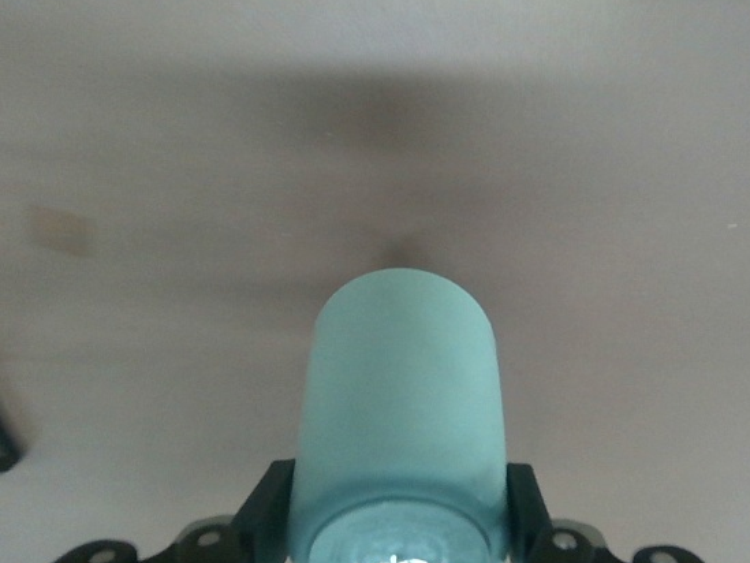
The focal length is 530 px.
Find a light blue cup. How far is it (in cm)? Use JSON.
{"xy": [399, 518], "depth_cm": 12.3}
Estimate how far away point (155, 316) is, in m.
0.283
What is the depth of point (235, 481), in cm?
34.0
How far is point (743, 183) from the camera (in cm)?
26.9
